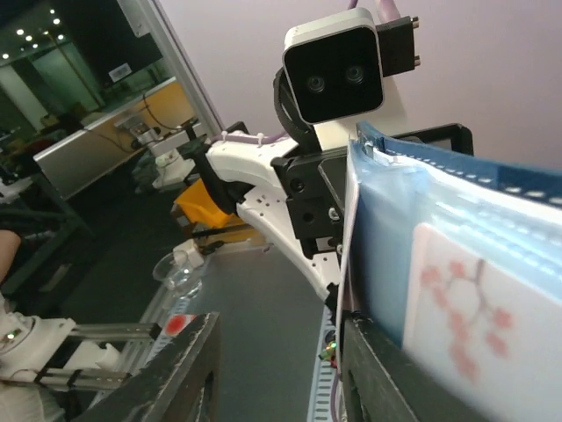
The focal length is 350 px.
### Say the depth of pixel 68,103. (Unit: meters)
approximately 3.47 m

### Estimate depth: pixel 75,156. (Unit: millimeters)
approximately 768 mm

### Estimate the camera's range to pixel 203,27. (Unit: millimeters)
approximately 610 mm

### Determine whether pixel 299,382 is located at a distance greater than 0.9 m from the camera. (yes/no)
no

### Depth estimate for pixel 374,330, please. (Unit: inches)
approximately 3 in

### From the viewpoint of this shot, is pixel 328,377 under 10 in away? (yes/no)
no

